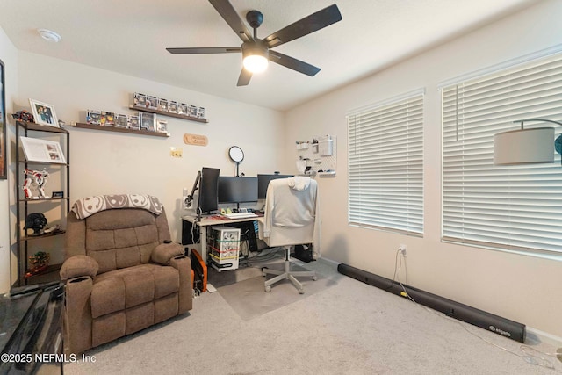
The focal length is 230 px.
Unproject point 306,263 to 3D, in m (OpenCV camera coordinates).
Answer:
(0.40, 1.17, 3.48)

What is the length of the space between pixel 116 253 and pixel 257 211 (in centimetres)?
197

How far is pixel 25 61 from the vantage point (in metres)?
2.31

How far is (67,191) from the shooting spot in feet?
8.07

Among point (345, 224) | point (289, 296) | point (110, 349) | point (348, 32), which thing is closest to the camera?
point (110, 349)

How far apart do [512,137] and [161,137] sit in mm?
3585

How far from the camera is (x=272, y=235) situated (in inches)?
97.3

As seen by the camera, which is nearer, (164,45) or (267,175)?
(164,45)

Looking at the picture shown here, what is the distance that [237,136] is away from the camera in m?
3.80

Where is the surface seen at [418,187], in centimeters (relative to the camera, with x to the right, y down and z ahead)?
(152, 0, 251)

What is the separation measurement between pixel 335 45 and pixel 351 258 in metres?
2.60

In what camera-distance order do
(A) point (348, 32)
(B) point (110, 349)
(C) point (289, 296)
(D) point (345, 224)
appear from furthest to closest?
(D) point (345, 224) → (C) point (289, 296) → (A) point (348, 32) → (B) point (110, 349)

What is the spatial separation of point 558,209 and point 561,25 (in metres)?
1.35

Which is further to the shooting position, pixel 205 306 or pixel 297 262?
pixel 297 262

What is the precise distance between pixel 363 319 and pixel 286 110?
3.54 metres

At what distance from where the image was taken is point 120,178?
2.81m

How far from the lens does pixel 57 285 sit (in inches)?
47.9

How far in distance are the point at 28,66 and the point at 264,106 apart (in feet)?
9.52

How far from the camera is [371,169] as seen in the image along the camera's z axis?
2975mm

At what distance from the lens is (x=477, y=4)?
1719 millimetres

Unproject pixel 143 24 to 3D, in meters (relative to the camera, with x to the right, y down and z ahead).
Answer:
(-1.17, -1.39, 1.93)

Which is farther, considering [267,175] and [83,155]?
[267,175]

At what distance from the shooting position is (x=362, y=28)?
1975 mm
